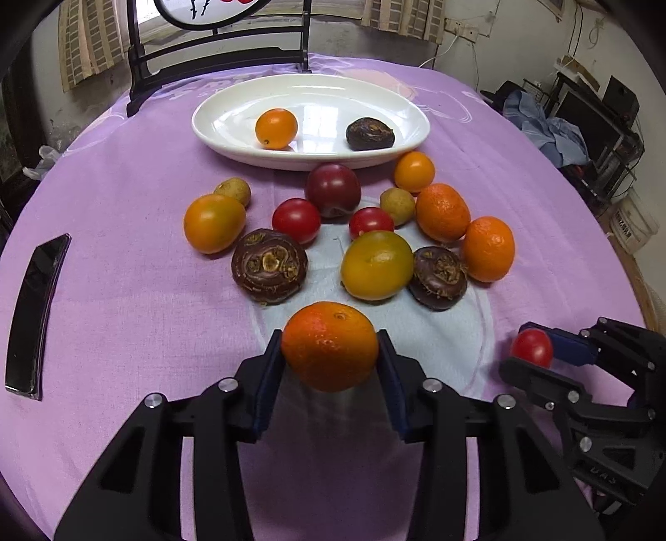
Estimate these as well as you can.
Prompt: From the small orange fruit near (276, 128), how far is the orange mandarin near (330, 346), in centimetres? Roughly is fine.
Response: ~18 cm

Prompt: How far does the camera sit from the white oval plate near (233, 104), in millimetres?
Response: ~256 mm

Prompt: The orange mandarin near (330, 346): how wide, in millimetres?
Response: ~39 mm

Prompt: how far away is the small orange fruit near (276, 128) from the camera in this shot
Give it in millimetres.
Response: ~190 mm

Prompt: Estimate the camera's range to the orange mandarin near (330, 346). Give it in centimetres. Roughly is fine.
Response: ~10 cm

